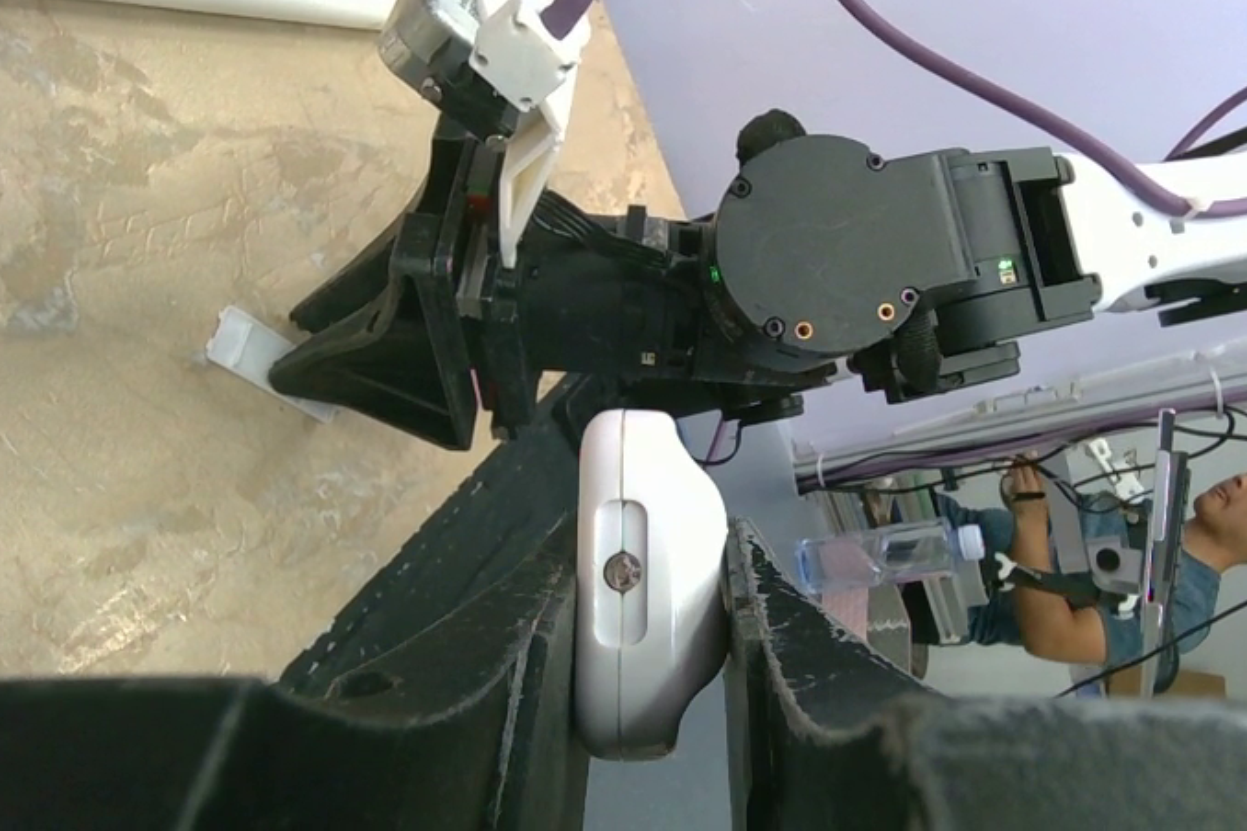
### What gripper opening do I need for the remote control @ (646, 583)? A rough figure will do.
Approximately 2 cm.

